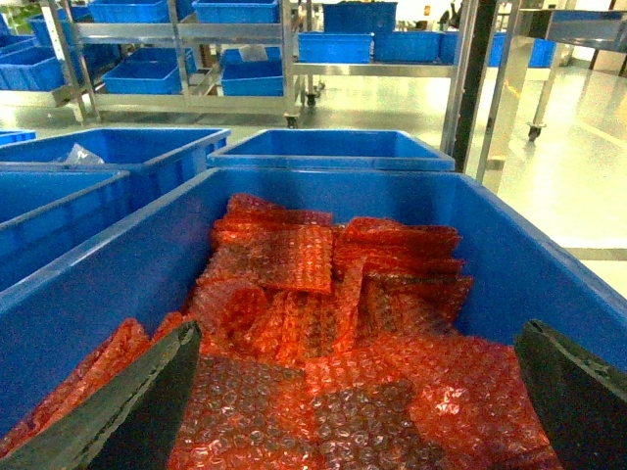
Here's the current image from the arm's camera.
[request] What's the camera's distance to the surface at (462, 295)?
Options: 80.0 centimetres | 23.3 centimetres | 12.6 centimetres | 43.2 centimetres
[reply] 43.2 centimetres
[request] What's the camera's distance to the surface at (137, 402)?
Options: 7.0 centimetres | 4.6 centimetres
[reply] 7.0 centimetres
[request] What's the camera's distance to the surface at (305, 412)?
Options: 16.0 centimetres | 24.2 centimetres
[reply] 24.2 centimetres
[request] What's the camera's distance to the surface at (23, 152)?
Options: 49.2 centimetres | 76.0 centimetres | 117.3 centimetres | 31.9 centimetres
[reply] 76.0 centimetres
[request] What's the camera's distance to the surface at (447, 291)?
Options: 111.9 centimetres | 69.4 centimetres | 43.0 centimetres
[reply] 43.0 centimetres
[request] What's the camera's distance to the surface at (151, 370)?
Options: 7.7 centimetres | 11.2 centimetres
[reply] 7.7 centimetres
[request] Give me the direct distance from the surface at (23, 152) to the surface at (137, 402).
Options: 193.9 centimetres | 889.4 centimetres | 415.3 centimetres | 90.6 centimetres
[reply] 90.6 centimetres
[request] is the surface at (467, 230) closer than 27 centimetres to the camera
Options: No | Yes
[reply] No
